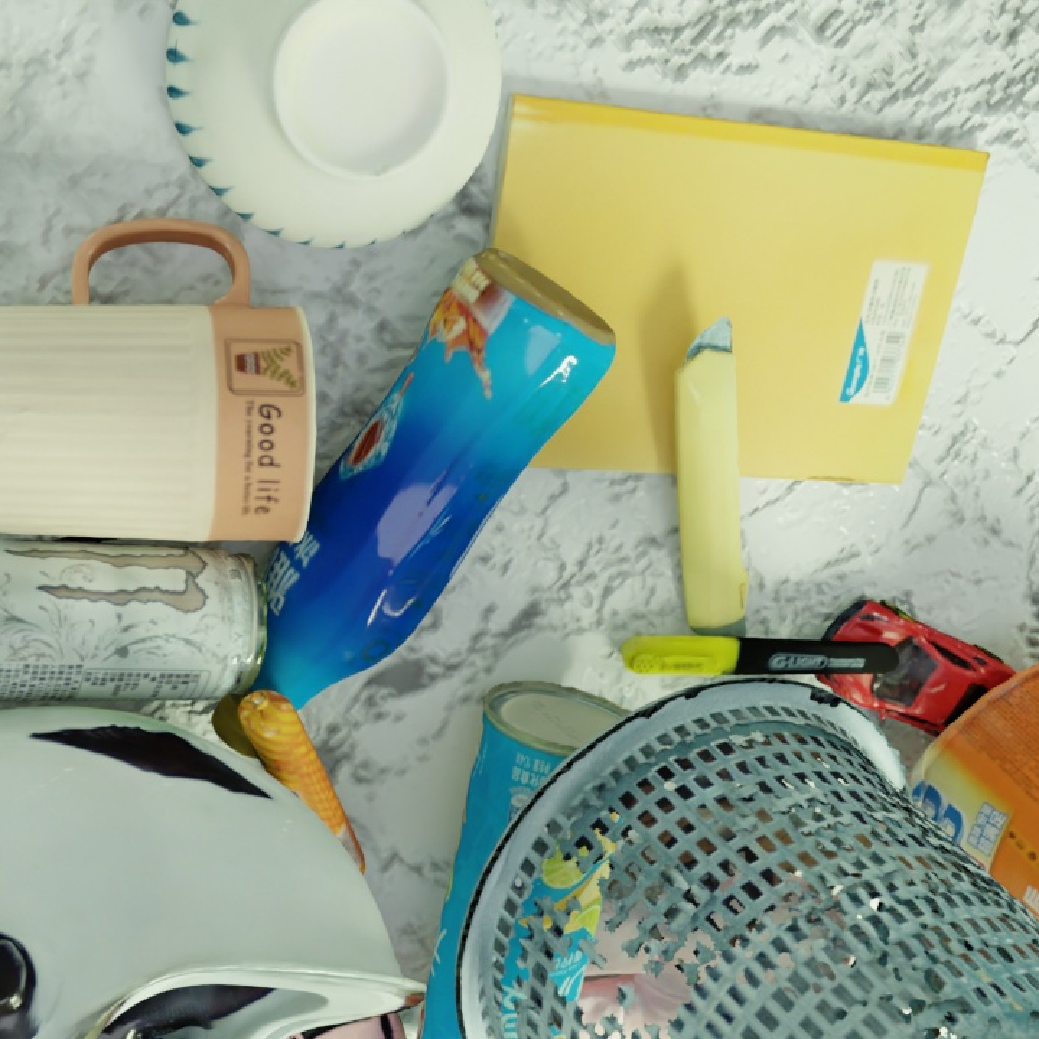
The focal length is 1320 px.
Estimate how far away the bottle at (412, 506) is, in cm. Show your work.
Opposite edges: (557, 284), (255, 689)
Actual size ≈ 19.2 cm
Apparent size = √((557 − 255)² + (689 − 284)²) = 505 px
Distance from the camera = focal length × actual size / apparent size = 1320 × 19.2 / 505 = 50.2 cm
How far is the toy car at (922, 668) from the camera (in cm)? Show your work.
Opposite edges: (824, 631), (975, 703)
Actual size ≈ 7.7 cm
Apparent size = √((975 − 824)² + (703 − 631)²) = 167 px
Distance from the camera = focal length × actual size / apparent size = 1320 × 7.7 / 167 = 60.9 cm
